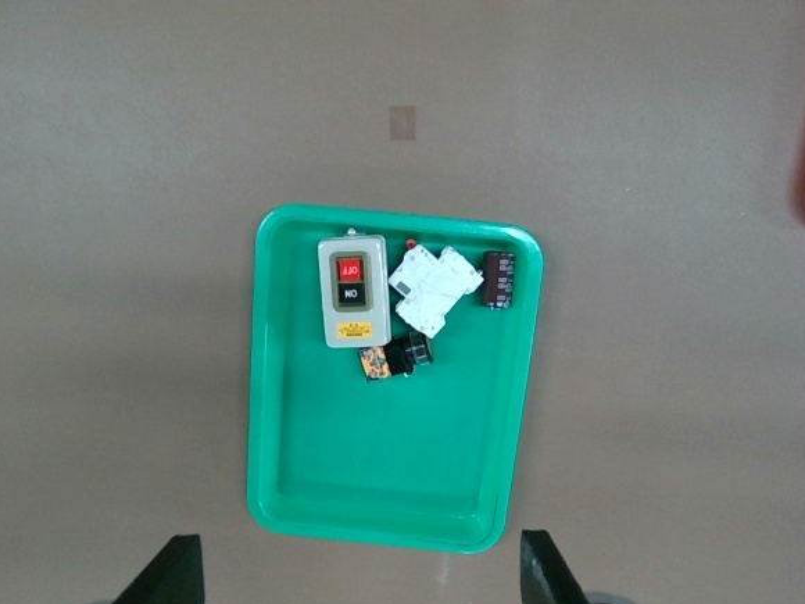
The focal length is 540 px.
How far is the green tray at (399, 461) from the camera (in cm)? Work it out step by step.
Real span ≈ 33.1 cm
Opposite edges: (371, 541), (403, 214)
Span in the image = √((403 − 371)² + (541 − 214)²) = 329 px
Depth = focal length × real span / span in the image = 540 × 33.1 / 329 = 54.3 cm
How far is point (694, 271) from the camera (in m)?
0.51
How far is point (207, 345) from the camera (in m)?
0.55
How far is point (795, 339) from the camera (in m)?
0.52
